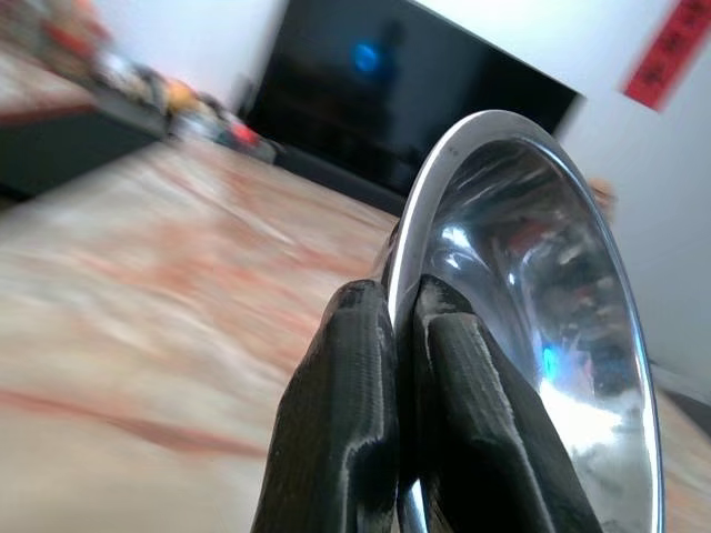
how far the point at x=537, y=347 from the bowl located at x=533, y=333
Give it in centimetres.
0.6
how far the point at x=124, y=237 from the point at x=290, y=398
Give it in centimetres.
41.7
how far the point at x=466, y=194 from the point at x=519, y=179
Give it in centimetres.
2.4
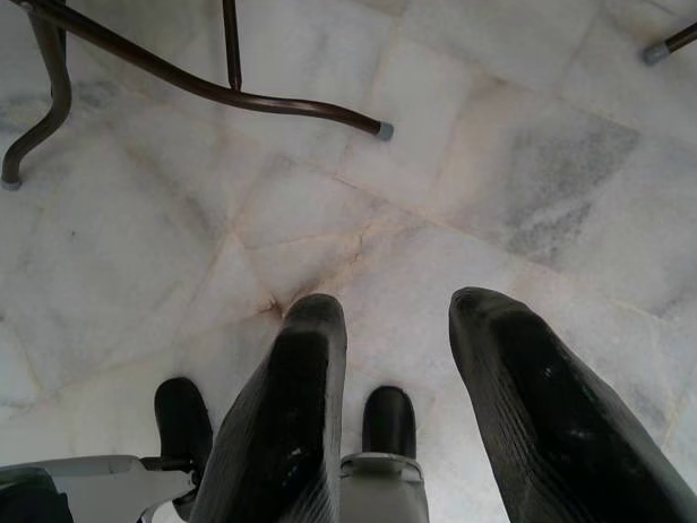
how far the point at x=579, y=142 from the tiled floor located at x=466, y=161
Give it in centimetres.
16.8
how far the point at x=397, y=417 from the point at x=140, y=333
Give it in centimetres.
39.8
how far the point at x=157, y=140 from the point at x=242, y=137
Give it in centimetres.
14.5
